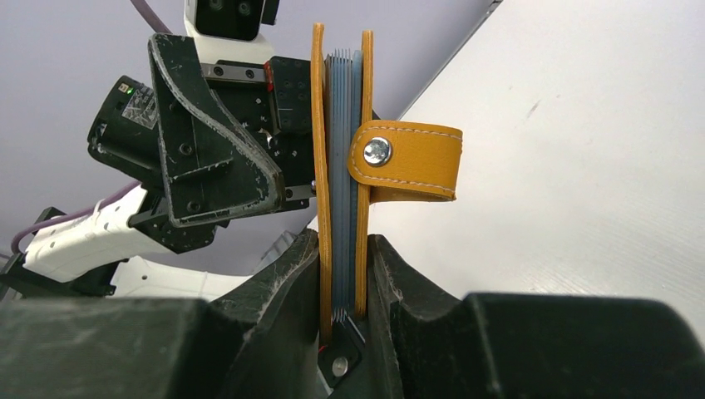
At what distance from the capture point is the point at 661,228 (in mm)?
380

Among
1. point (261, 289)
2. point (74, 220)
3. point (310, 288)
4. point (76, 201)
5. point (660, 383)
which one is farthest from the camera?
point (76, 201)

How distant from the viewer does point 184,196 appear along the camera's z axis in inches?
7.01

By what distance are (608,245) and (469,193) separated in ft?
0.667

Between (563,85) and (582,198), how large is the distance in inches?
8.27

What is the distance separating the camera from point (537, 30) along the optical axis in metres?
0.654

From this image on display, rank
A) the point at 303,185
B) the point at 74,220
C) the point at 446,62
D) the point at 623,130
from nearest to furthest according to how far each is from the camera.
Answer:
the point at 303,185, the point at 74,220, the point at 623,130, the point at 446,62

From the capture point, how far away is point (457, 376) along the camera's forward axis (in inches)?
1.71

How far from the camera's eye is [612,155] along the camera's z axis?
1.483ft

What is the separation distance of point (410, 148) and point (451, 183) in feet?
0.059

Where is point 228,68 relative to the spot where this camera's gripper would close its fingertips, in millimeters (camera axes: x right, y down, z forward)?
(-72, -97, 69)

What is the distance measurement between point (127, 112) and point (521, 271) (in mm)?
450

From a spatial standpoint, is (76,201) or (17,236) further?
(76,201)

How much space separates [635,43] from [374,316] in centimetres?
62.4

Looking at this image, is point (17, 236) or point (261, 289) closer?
point (261, 289)

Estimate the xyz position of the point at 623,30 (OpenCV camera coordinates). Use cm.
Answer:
(41.4, -25.4, 53.6)

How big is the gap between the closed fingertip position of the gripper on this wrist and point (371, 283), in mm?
29

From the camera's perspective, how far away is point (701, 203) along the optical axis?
0.369m

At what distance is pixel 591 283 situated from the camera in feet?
1.298

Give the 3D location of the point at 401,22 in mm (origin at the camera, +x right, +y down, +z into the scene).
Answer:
(112, -376, 766)

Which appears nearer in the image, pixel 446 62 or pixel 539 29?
pixel 539 29

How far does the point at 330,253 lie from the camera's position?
122 millimetres

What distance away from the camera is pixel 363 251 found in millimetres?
125

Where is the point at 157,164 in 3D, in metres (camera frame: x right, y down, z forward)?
(-0.142, -0.025, 0.264)

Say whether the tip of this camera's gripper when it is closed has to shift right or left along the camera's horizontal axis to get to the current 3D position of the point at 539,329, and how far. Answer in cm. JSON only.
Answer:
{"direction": "right", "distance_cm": 2.0}

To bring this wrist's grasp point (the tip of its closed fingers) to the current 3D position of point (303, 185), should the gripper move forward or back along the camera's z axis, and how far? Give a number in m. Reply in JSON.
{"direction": "forward", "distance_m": 0.092}

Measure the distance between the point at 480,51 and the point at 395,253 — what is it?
0.738 meters
